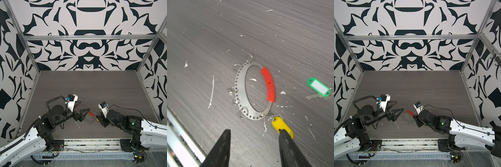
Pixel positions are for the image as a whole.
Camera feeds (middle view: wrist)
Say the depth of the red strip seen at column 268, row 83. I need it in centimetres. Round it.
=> About 27 centimetres.
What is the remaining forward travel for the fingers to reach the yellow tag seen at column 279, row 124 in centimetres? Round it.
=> About 10 centimetres.
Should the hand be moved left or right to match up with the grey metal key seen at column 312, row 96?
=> Right.
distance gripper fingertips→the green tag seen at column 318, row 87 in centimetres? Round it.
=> About 20 centimetres.
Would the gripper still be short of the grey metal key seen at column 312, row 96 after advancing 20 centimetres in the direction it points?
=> No.
